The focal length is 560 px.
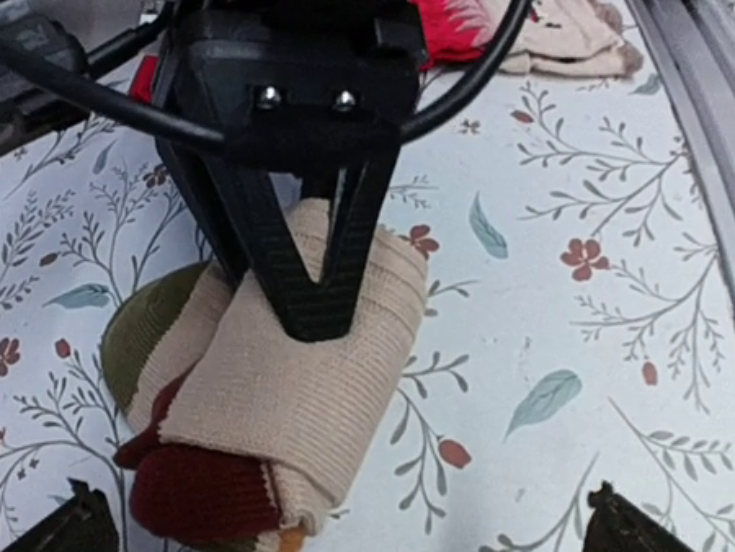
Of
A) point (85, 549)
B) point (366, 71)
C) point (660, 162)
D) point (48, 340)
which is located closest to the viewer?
point (85, 549)

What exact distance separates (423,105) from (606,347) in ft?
0.46

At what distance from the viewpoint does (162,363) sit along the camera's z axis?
166 millimetres

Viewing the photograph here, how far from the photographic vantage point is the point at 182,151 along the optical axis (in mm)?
160

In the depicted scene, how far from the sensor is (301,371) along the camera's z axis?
0.14 m

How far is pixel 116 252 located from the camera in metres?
0.22

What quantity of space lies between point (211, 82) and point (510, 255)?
12.2 cm

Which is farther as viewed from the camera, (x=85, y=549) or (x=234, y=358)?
(x=234, y=358)

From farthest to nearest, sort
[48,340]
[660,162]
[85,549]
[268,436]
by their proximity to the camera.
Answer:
[660,162] → [48,340] → [268,436] → [85,549]

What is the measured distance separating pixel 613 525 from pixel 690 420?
0.310 feet

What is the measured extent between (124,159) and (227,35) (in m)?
0.15

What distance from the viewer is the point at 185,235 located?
217 mm

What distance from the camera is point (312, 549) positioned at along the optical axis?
14.7 cm

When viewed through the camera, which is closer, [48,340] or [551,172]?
[48,340]

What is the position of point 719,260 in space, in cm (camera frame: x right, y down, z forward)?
(13.6, -0.5, 18.7)

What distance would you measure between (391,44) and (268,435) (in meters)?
0.10

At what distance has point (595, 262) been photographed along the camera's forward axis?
193 mm

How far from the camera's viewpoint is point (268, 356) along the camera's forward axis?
0.14 m

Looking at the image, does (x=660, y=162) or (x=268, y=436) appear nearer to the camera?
(x=268, y=436)

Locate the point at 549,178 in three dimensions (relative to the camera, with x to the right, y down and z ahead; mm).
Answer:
(74, -39, 217)

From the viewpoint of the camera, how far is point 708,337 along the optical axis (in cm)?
17.0

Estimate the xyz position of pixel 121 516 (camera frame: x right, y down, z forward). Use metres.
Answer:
(-0.077, 0.078, 0.155)

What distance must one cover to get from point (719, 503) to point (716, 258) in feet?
0.31
